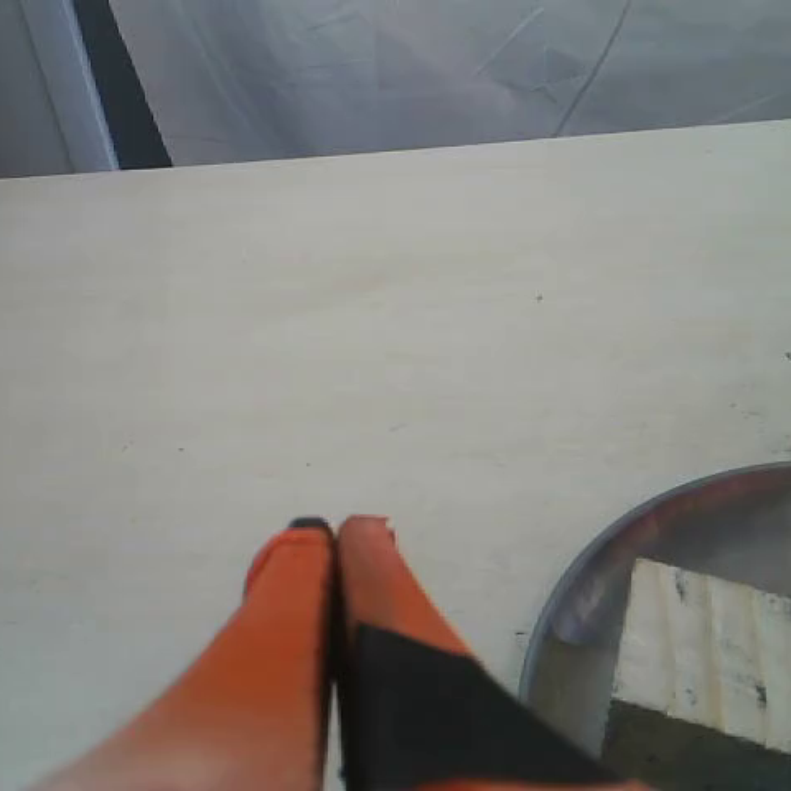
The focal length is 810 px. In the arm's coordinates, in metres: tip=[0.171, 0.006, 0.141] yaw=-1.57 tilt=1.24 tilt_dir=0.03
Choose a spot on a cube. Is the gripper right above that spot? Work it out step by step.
Cube: pixel (711, 651)
Spot straight below the gripper: below the image
Error right in the image: about 0.093 m
Error up in the image: about 0.049 m
Image right, in the arm's axes = (cos(yaw), sin(yaw)) = (cos(-1.57), sin(-1.57)) = (0.001, -1.000)
Image up, in the arm's axes = (-sin(yaw), cos(yaw)) = (1.000, 0.001)
Move = error right * image right + error up * image up = 0.093 * (0.001, -1.000) + 0.049 * (1.000, 0.001) = (0.049, -0.093) m
Goal = tip + move = (0.171, 0.006) + (0.049, -0.093) = (0.220, -0.087) m
Length of the move = sqrt(0.049^2 + (-0.093)^2) = 0.105 m
Lined up (within 0.02 m)? 0.105 >= 0.02, so no
